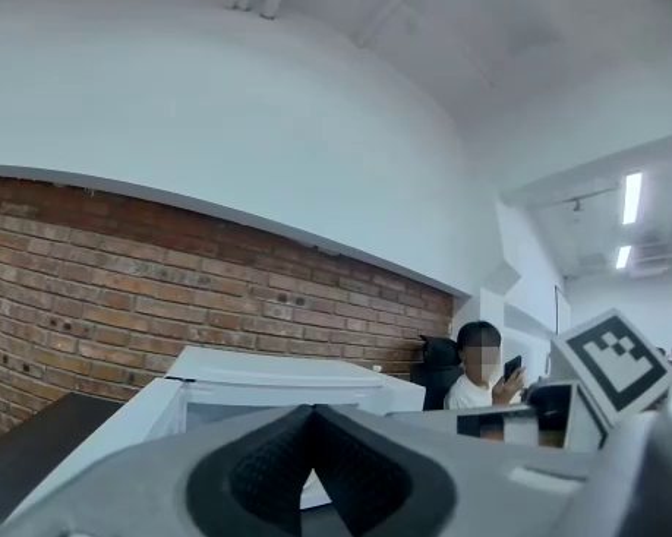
### In this image, which is closer: point column 284, row 176 or point column 336, row 151?
Point column 284, row 176.

### I want to know how far point column 447, row 188 is from point column 258, row 139. In cm, please.
115.6 cm.

### Measure how far point column 387, row 403 and point column 376, row 310 are from each other. In cm, please.
68.7 cm.

